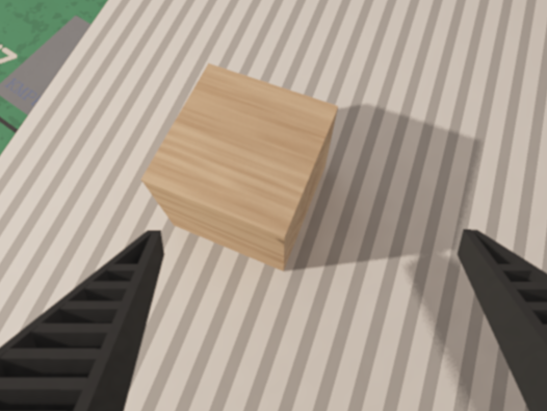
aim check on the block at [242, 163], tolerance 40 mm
Yes
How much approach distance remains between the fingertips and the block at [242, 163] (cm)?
3.4
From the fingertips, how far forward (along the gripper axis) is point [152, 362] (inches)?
0.6
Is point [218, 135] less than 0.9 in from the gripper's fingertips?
No
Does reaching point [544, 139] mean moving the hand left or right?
right
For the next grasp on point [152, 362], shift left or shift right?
left
